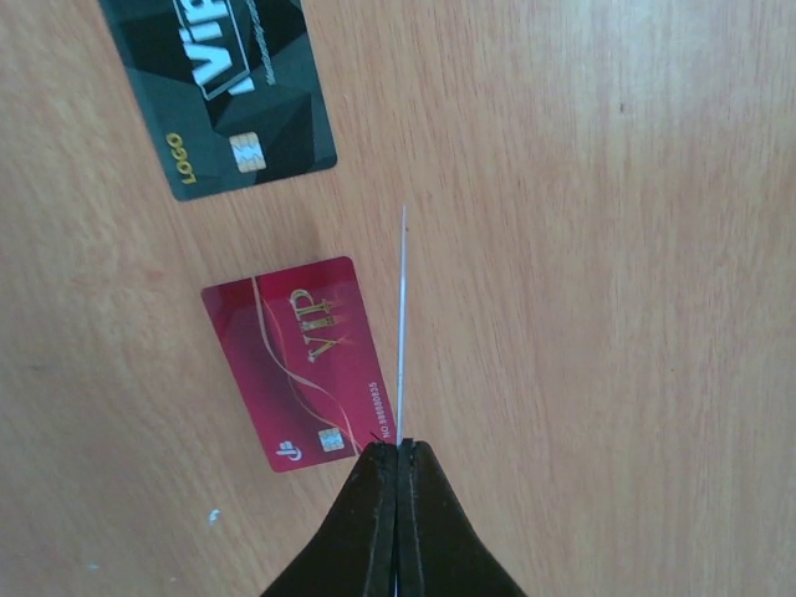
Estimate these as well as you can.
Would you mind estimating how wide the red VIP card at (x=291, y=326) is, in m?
0.053 m

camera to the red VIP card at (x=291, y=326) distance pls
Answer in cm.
17.6 cm

